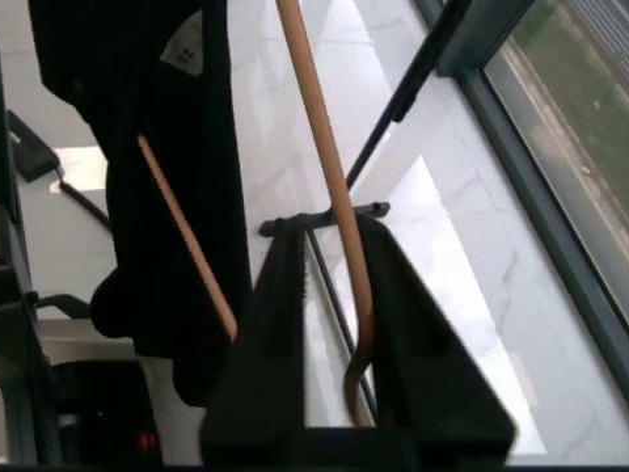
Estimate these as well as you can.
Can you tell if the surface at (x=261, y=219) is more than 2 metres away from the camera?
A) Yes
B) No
B
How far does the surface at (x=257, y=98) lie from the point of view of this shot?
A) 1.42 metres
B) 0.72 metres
A
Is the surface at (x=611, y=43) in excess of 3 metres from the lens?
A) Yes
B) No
B
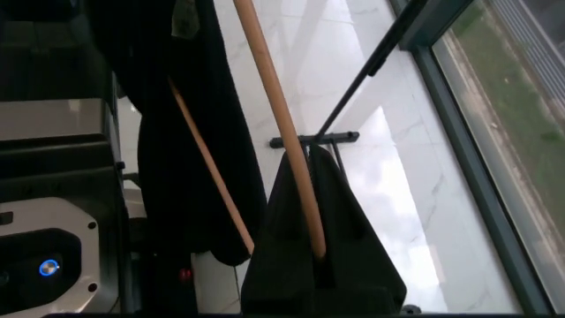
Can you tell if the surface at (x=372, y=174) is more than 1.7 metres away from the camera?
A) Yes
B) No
B
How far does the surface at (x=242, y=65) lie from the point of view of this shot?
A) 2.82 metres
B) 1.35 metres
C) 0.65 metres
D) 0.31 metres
B
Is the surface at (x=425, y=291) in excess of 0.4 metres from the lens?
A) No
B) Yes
B
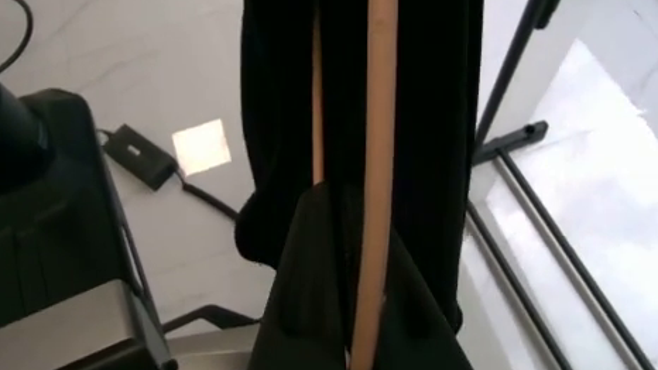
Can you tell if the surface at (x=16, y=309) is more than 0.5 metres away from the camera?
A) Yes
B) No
B
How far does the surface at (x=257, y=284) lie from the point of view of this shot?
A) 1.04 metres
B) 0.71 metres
A
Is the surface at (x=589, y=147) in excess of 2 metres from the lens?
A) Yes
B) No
B
